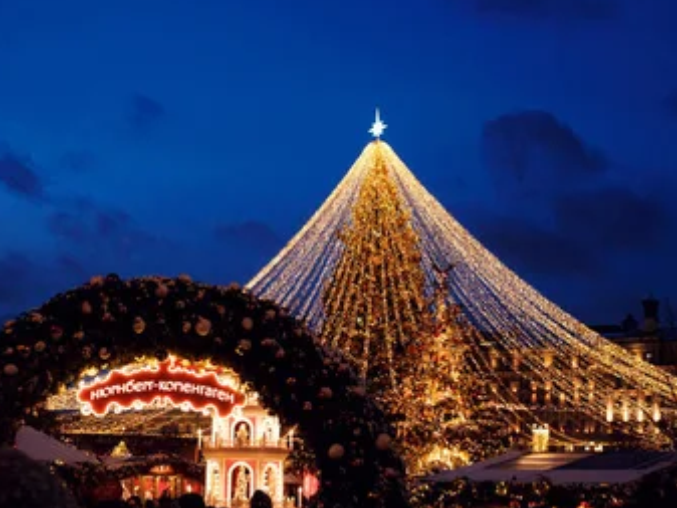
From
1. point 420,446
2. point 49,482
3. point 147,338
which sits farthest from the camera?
point 420,446

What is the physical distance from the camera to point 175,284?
459 inches

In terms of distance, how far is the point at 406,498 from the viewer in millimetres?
11043

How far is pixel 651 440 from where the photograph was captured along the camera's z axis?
42456 mm

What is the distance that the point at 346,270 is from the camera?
119 feet

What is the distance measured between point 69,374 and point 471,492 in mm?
8983

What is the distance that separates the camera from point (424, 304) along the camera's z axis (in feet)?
118

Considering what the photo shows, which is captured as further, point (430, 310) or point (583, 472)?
point (430, 310)

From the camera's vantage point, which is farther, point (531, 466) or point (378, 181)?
point (378, 181)

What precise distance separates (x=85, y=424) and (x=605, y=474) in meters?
20.6

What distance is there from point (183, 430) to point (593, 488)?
20.9m

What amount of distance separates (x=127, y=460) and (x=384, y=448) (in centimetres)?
1665

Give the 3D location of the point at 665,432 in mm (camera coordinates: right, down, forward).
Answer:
(11292, 6175, 39521)

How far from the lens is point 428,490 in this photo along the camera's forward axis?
62.3ft

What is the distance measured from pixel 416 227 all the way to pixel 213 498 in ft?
51.1

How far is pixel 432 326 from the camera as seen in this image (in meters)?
35.6

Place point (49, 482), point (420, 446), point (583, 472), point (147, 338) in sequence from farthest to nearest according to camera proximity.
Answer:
point (420, 446) → point (583, 472) → point (147, 338) → point (49, 482)

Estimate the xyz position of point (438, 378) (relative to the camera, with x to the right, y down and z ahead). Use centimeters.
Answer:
(313, 390, 3543)

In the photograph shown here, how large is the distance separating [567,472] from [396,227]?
18.0 metres

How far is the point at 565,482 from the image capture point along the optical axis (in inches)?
718

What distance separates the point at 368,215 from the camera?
116 ft

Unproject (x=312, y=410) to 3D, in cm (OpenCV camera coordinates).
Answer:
(-26, 155, 1114)
